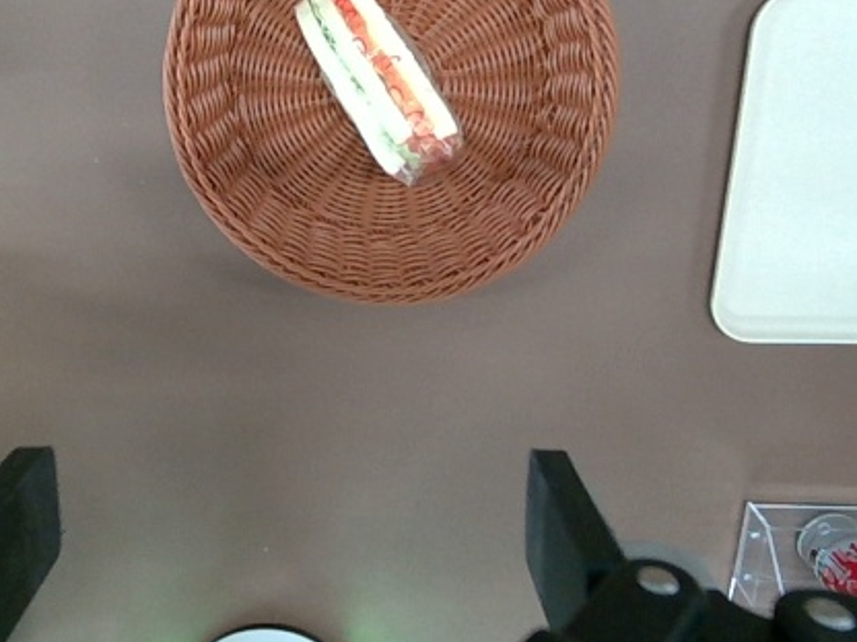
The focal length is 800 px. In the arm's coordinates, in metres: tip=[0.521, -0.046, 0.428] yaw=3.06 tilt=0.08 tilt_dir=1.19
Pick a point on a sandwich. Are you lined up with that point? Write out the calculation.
Sandwich: pixel (378, 73)
Going straight down, the gripper lands at: (351, 137)
Offset right in the image: about 0.019 m
Offset up in the image: about 0.052 m
Image right, in the arm's axes = (cos(yaw), sin(yaw)) = (cos(3.06), sin(3.06)) = (-0.997, 0.082)
Image up, in the arm's axes = (-sin(yaw), cos(yaw)) = (-0.082, -0.997)
Move = offset right * image right + offset up * image up = 0.019 * (-0.997, 0.082) + 0.052 * (-0.082, -0.997) = (-0.023, -0.050) m
New position = tip + move = (0.521, -0.046) + (-0.023, -0.050) = (0.498, -0.096) m
Length of the move = sqrt((-0.023)^2 + (-0.050)^2) = 0.055 m
Lined up (within 0.02 m)? 0.055 >= 0.02, so no
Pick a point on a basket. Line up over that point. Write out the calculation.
Basket: pixel (518, 186)
Going straight down, the gripper lands at: (351, 137)
Offset right in the image: about 0.117 m
Offset up in the image: about -0.035 m
Image right, in the arm's axes = (cos(yaw), sin(yaw)) = (cos(3.06), sin(3.06)) = (-0.997, 0.082)
Image up, in the arm's axes = (-sin(yaw), cos(yaw)) = (-0.082, -0.997)
Move = offset right * image right + offset up * image up = 0.117 * (-0.997, 0.082) + (-0.035) * (-0.082, -0.997) = (-0.114, 0.044) m
New position = tip + move = (0.521, -0.046) + (-0.114, 0.044) = (0.407, -0.002) m
Length of the move = sqrt((-0.114)^2 + 0.044^2) = 0.122 m
Already lined up (within 0.02 m)? 0.122 >= 0.02, so no
